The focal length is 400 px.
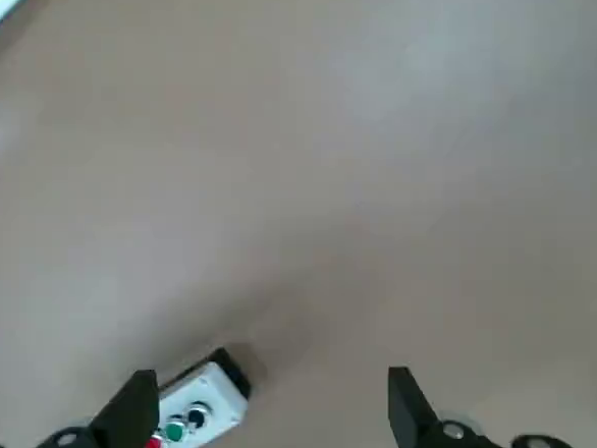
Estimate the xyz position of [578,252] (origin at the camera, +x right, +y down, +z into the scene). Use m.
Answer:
(0.308, 0.031, 0.430)

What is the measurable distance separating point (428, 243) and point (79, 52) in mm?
454

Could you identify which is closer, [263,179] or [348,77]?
[348,77]

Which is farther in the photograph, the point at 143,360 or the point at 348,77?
the point at 143,360

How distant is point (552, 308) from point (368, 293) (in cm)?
20.8

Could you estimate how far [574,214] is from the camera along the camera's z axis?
42.4 cm

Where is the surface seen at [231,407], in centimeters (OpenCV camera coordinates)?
(-7.4, 20.4, 43.2)

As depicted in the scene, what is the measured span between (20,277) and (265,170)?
1.176ft

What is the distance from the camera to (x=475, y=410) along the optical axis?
1.557 feet

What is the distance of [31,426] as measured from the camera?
554 mm

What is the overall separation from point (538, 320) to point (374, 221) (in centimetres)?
22.1

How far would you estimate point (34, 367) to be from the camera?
1.758 ft

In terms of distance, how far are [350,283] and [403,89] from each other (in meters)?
0.224

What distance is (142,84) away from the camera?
451 mm

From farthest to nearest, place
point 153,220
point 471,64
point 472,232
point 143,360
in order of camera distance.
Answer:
point 143,360 > point 153,220 > point 472,232 > point 471,64

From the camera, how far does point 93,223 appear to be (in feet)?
1.600

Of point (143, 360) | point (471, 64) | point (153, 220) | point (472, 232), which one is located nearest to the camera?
point (471, 64)

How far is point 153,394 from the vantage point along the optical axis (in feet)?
0.458

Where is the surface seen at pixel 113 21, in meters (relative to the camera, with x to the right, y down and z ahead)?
(-0.207, -0.226, 0.442)

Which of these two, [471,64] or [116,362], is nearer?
[471,64]

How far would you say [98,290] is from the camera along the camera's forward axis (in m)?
0.503

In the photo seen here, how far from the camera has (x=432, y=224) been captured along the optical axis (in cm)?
44.3

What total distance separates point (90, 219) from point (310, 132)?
29.2cm
